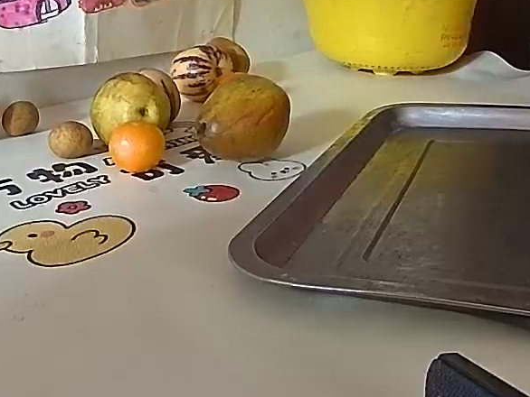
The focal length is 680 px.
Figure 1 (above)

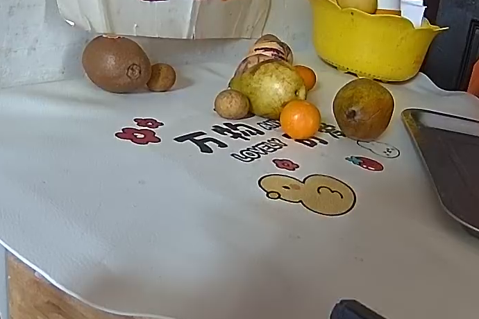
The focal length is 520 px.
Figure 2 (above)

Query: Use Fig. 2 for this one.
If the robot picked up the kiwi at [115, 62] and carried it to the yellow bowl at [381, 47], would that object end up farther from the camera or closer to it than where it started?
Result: Farther.
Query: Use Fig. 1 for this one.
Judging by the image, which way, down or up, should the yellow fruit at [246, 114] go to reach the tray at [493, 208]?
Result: Down.
